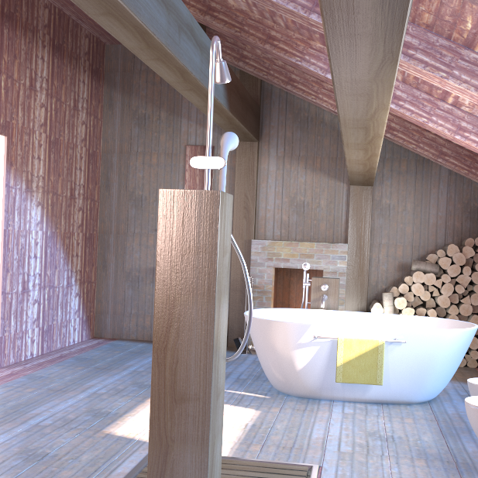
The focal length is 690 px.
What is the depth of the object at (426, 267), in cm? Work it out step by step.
Edge pixels: (411, 266), (441, 270)
Physical size ≈ 33.6 cm
Size in pixels = √((441 - 411)² + (270 - 266)²) = 30 px
Distance from the camera = focal length · physical size / size in pixels = 690 · 33.6 / 30 = 772.8 cm
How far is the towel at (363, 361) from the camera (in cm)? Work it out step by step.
Edge pixels: (336, 361), (383, 361)
Physical size ≈ 36.9 cm
Size in pixels = 383 - 336 = 47 px
Distance from the camera = focal length · physical size / size in pixels = 690 · 36.9 / 47 = 541.7 cm
